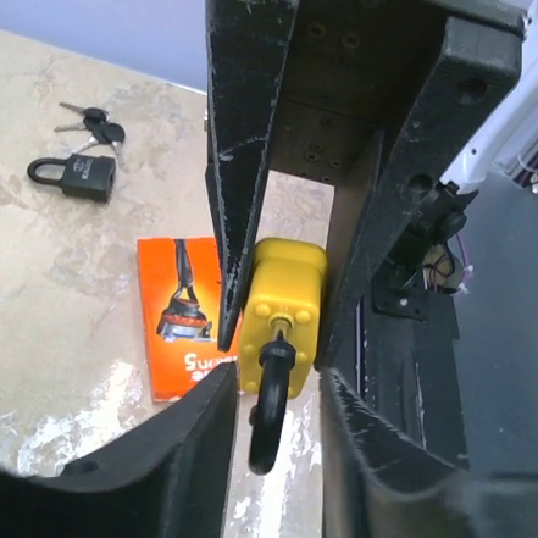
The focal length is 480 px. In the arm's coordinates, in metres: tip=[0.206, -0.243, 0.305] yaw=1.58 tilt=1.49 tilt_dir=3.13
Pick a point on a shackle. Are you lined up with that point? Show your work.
Shackle: at (269, 403)
Where the gripper would land if it went straight down: (276, 375)
Offset right in the picture ≈ -0.004 m
Offset up in the picture ≈ -0.016 m
Picture right, in the arm's axes = (cos(yaw), sin(yaw)) = (cos(1.58), sin(1.58)) = (-0.009, 1.000)
Picture up, in the arm's axes = (-sin(yaw), cos(yaw)) = (-1.000, -0.009)
Move = offset right × picture right + offset up × picture up = -0.004 × (-0.009, 1.000) + (-0.016) × (-1.000, -0.009) = (0.016, -0.004) m
Target = tip + move = (0.206, -0.243) + (0.016, -0.004) = (0.222, -0.247) m
Length of the move = √(0.016² + (-0.004)²) = 0.016 m
Lined up (within 0.02 m)? 0.016 < 0.02, so yes
